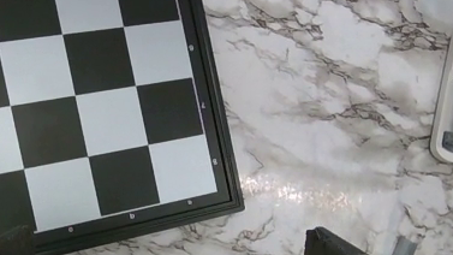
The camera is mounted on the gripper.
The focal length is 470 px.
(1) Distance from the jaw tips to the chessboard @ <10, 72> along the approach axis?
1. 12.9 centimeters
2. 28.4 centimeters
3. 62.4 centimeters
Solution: 1
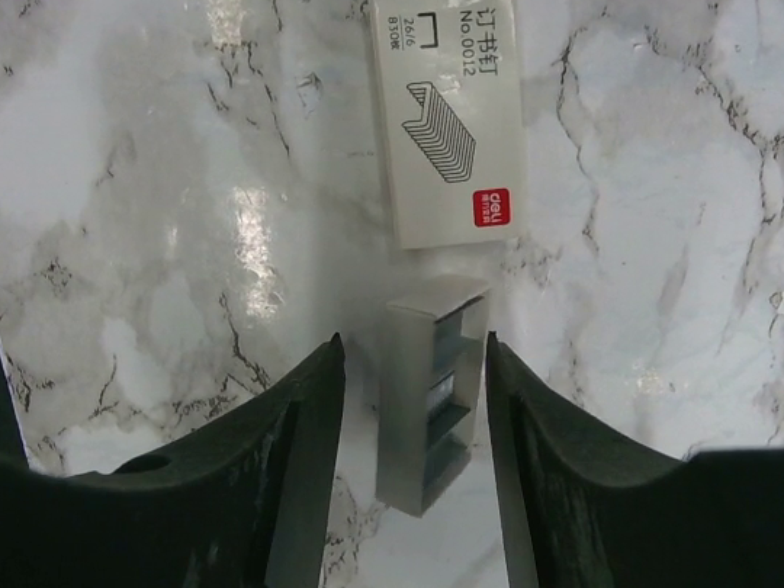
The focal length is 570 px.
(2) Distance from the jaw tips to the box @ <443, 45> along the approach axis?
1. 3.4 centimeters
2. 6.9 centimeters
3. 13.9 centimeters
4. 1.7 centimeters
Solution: 1
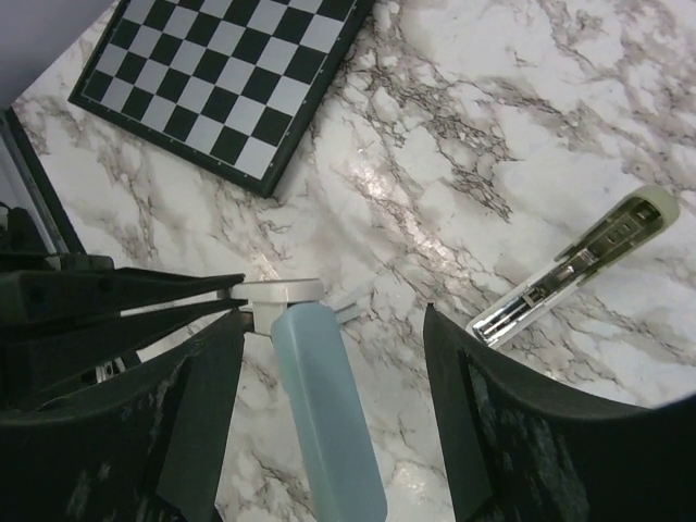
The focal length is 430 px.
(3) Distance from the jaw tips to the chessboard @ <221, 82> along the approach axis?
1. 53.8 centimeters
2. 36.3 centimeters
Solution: 2
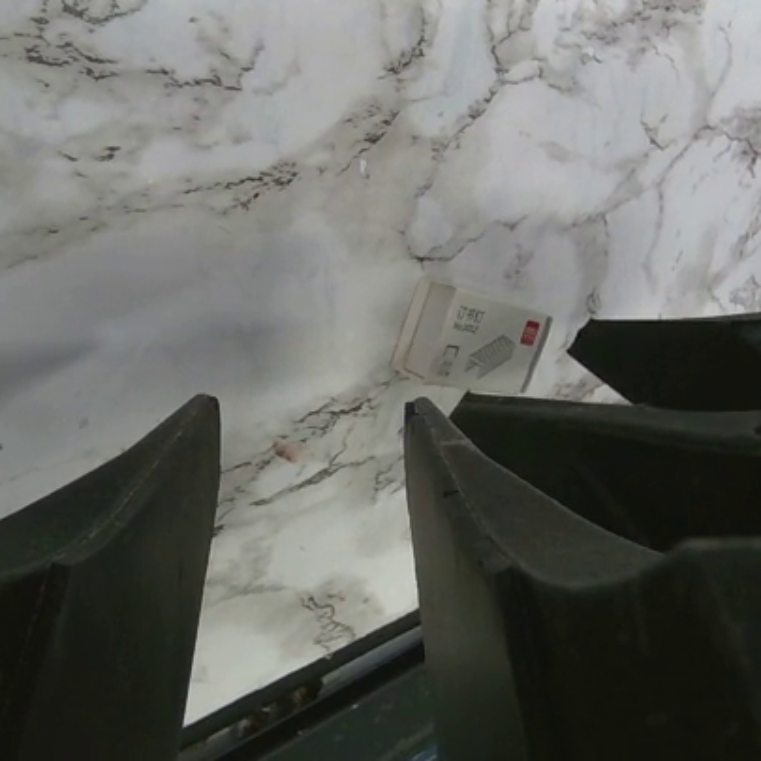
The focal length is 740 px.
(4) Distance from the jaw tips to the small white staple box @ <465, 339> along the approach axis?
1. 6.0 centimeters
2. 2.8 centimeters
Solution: 1
